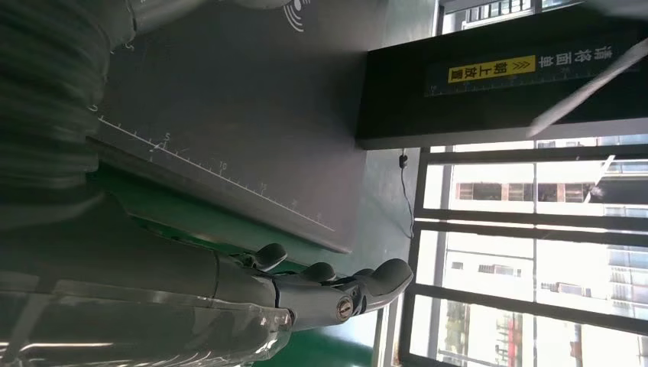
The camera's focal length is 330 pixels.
* **sensor-to-post at 489,76 distance:** 0.335 metres
* **point 591,53 distance from lens:** 0.294 metres
* **3D distance between point 171,83 and the post at 489,76:** 0.301 metres
* **distance from point 284,224 to point 302,258:** 0.067 metres
* **point 208,104 distance from lens:** 0.214 metres
* **more remote of point 302,258 and point 171,83:** point 302,258
* **depth of point 284,224:** 0.289 metres
